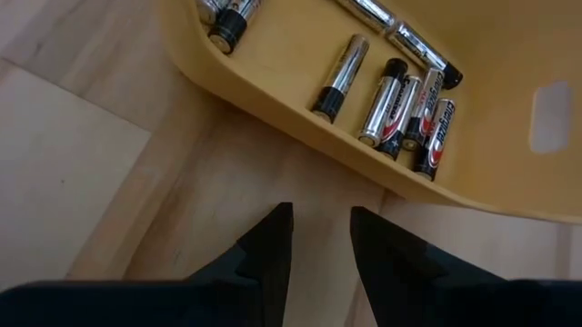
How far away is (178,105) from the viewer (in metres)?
0.099

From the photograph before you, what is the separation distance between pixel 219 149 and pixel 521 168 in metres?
0.120

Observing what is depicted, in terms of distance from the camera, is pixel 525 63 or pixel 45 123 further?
pixel 525 63

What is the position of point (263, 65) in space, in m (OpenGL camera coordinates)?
(-0.011, 0.039, -0.112)

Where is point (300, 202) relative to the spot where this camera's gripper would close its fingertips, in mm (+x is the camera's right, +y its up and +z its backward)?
(-7, 6, -2)

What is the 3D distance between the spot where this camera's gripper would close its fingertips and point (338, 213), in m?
0.011

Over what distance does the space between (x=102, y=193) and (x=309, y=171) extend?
0.069 metres

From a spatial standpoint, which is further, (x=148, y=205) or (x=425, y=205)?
(x=425, y=205)

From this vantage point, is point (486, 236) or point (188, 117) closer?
point (188, 117)

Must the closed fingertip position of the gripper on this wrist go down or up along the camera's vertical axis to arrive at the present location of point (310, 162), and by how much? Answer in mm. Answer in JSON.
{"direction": "up", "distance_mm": 21}

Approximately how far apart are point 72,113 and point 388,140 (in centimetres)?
11.0

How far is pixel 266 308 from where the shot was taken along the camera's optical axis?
6.3 cm

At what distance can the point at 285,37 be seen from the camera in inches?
4.66

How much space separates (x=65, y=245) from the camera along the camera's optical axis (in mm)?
81

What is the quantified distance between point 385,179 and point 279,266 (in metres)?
0.048

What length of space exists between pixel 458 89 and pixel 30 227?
7.16 inches

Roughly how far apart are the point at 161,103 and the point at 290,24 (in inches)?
2.41

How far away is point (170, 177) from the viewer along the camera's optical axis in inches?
3.73

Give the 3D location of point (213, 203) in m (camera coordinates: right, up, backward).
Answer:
(-0.027, -0.012, -0.099)

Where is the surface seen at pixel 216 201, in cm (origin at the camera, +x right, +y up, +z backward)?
(-2.6, -1.2, -9.9)

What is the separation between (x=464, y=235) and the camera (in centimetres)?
14.2

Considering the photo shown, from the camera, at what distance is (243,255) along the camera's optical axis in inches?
2.61

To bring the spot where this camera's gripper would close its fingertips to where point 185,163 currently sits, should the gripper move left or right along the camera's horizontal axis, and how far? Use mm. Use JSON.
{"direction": "left", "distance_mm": 46}

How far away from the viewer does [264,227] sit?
0.274ft

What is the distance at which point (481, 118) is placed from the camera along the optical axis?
14.1 centimetres
